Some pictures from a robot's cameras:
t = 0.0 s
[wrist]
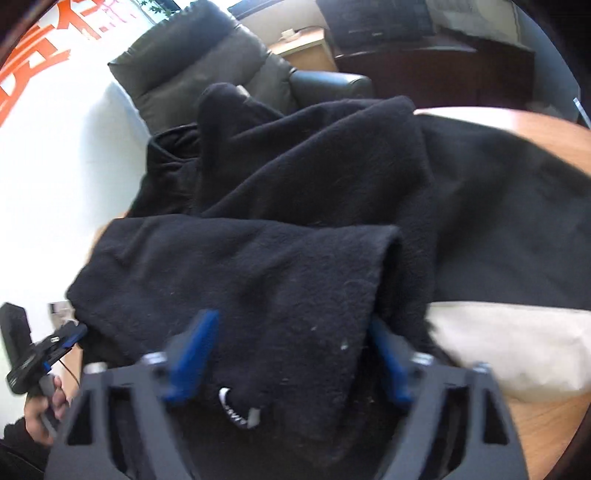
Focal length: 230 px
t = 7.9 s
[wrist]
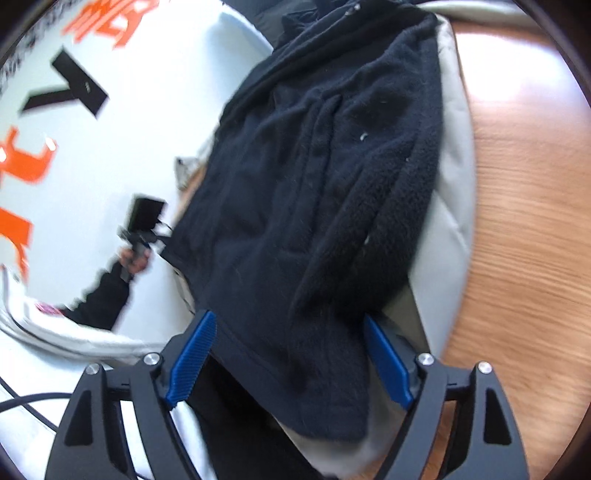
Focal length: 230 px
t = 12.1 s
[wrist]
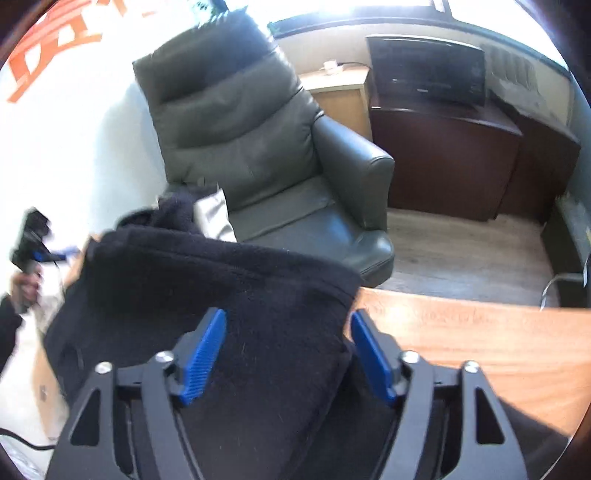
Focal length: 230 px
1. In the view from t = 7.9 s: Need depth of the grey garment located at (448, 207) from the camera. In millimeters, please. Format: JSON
{"value_mm": 88}
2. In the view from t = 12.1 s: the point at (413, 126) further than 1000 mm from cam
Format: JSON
{"value": false}
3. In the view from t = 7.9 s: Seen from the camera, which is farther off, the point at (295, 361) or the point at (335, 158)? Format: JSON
{"value": "point at (335, 158)"}
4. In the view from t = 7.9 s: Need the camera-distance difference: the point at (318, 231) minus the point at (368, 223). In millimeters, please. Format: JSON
{"value_mm": 46}
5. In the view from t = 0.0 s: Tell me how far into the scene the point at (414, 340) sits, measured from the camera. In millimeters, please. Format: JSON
{"value_mm": 85}
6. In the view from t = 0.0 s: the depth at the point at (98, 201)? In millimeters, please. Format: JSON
{"value_mm": 617}
